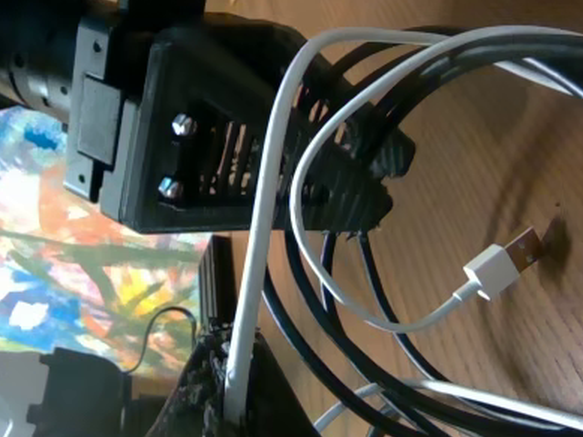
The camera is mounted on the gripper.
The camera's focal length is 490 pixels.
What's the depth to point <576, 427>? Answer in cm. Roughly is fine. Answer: 14
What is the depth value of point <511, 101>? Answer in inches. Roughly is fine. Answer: 8
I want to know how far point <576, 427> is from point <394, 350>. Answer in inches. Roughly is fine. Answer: 4
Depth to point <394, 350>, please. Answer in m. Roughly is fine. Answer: 0.24
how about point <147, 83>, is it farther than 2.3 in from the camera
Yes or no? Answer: Yes
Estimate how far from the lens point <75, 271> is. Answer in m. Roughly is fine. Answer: 1.14
